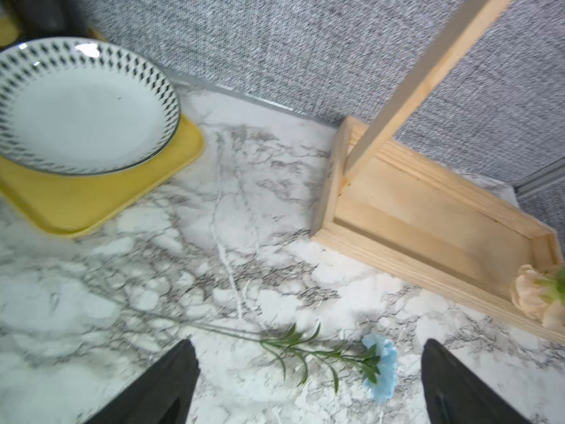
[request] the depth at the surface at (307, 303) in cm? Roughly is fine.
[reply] Approximately 33 centimeters.
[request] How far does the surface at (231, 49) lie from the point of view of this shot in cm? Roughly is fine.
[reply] Approximately 42 centimeters.
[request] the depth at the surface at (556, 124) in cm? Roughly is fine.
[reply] Approximately 45 centimeters.
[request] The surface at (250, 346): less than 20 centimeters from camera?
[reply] No.
